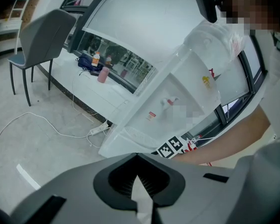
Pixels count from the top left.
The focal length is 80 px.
how far apart the power strip at [98, 130] and the pink bottle at [103, 75]
It comes to 535mm.
Please give distance of point [180, 69] from the white table at [79, 83].
That's roughly 837mm.
1000mm: is the power strip at [98, 130] farther than that from the camera? True or false?
false
The white table at [79, 83] vs point [180, 69]: is the first one farther from the camera? True or false?
true
Of point [135, 81] and the pink bottle at [103, 75], is the latter farther from the camera? True or false?
false
